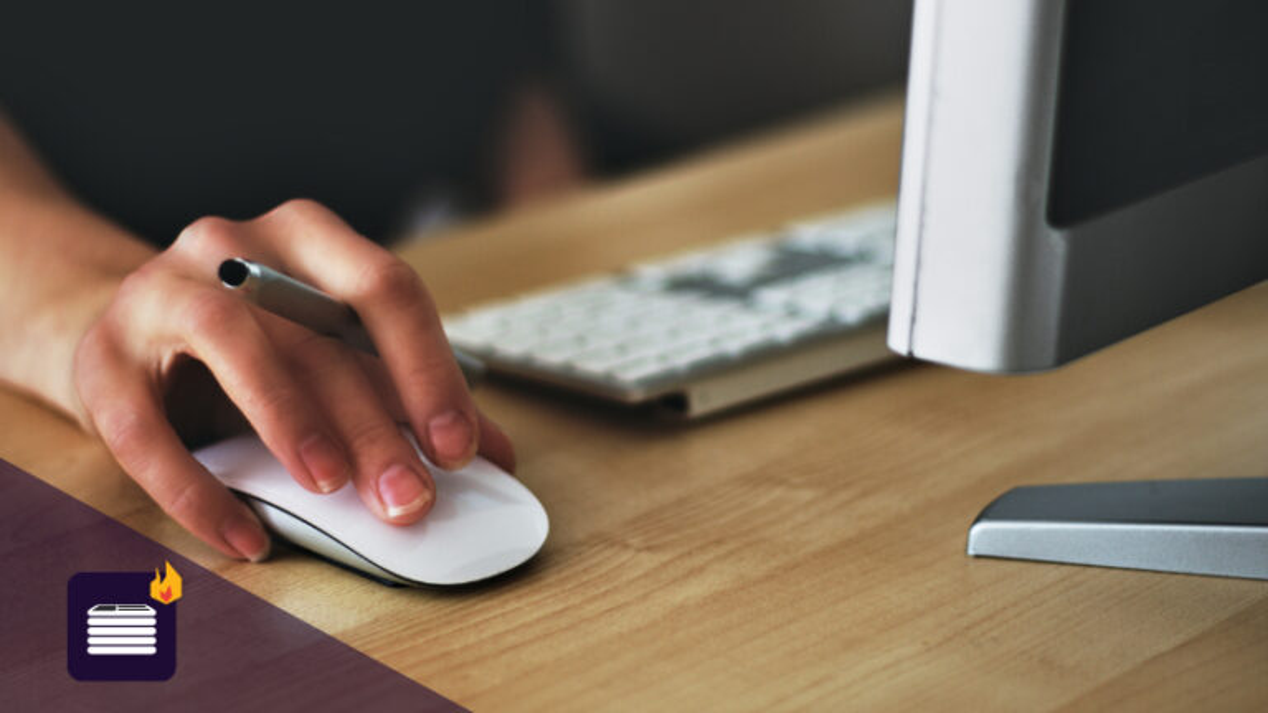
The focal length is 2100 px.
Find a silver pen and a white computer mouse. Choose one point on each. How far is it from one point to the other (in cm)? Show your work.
Silver pen: at (309, 307), depth ≈ 63.5 cm
White computer mouse: at (378, 548), depth ≈ 60.4 cm
Gap across the image ≈ 7.4 cm
Depth gap = 63.5 - 60.4 = 3.1 cm
Distance = √(gap across the image² + depth gap²) = √(7.4² + 3.1²) = 8.0 cm
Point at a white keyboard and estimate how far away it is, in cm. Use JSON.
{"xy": [705, 319], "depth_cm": 78.6}
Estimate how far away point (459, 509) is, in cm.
61.9
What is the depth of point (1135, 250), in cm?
56.5
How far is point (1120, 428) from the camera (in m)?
0.722
